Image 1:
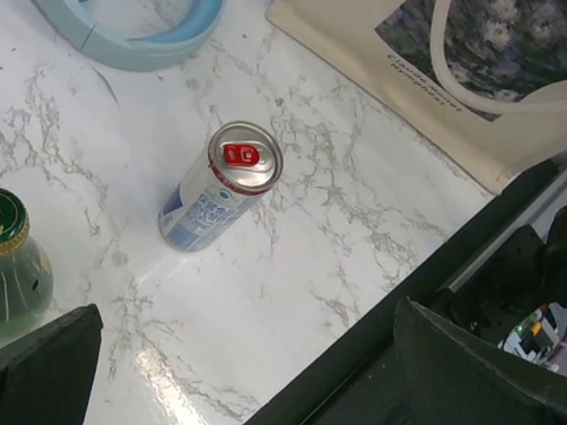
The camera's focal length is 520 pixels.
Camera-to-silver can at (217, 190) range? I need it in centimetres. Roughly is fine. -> ~34 centimetres
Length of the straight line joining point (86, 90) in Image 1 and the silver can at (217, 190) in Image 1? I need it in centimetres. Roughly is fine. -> ~20 centimetres
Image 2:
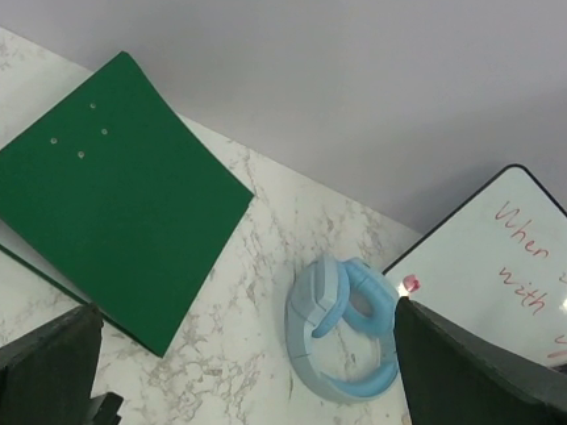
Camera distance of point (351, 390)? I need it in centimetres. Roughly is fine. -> ~69 centimetres
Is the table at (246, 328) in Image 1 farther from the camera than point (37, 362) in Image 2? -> Yep
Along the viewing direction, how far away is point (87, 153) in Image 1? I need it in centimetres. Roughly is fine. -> ~43 centimetres
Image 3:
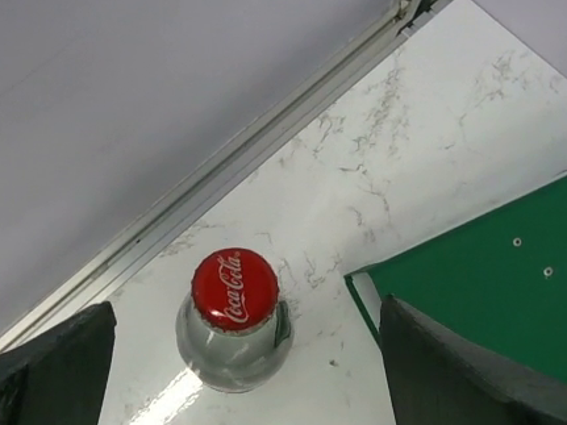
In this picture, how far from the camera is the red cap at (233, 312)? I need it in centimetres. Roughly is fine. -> ~16 centimetres
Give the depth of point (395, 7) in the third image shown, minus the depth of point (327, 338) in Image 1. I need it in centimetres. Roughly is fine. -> 12 centimetres
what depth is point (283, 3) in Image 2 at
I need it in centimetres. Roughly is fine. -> ~68 centimetres
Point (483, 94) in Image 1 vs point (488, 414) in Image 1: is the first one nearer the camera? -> Nope
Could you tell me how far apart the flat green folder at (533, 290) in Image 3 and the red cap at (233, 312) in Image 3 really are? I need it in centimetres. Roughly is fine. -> ~32 centimetres
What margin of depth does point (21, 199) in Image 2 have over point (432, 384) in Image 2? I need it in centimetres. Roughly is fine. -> ~41 centimetres
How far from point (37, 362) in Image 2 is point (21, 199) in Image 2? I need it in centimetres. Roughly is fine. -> ~48 centimetres
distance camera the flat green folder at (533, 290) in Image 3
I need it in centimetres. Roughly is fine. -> ~40 centimetres
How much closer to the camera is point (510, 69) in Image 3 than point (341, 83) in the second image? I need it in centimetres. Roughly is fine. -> 23 centimetres
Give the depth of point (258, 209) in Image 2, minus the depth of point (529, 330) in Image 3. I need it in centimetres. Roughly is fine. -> 42 centimetres
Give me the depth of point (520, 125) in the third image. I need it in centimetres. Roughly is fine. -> ~52 centimetres
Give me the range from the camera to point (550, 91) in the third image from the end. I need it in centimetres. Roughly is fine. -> ~52 centimetres
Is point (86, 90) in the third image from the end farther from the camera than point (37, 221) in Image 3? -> Yep
